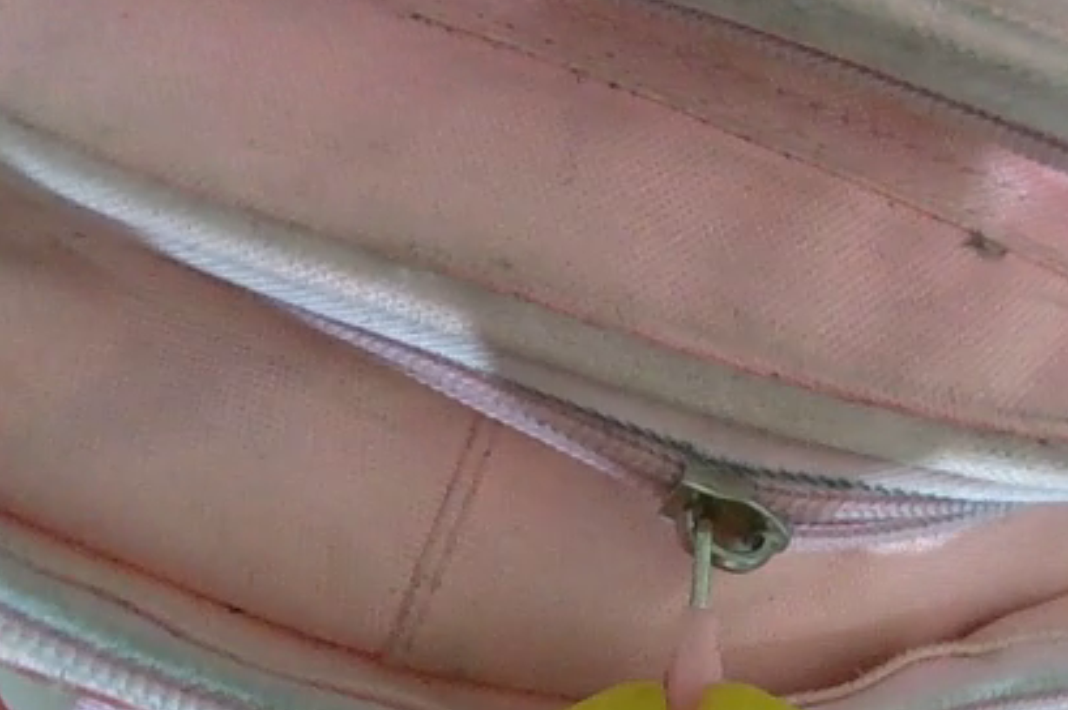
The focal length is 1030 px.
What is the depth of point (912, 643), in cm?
13.1
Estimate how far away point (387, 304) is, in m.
0.103
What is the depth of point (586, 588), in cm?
11.9
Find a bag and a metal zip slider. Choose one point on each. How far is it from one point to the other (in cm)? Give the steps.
Bag: at (403, 176), depth ≈ 10.6 cm
Metal zip slider: at (727, 533), depth ≈ 11.3 cm
Difference across the image ≈ 5.1 cm
Depth difference = 11.3 - 10.6 = 0.7 cm
Distance = √(difference across the image² + depth difference²) = √(5.1² + 0.7²) = 5.1 cm
